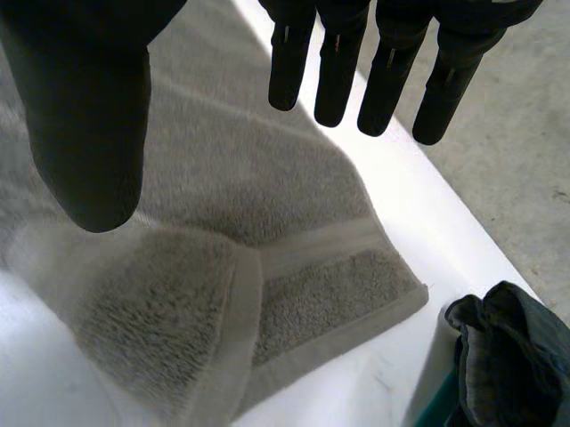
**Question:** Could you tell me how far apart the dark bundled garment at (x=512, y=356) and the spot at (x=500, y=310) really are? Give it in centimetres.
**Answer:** ~5.4 centimetres.

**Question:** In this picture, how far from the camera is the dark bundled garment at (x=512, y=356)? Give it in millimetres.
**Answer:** ~241 millimetres.

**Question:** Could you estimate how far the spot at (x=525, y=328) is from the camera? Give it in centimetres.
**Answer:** ~25.3 centimetres.

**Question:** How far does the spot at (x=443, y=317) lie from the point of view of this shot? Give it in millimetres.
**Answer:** ~355 millimetres.

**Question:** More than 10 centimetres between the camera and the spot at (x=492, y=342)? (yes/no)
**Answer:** Yes.

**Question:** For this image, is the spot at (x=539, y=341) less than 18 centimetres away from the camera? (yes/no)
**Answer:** No.

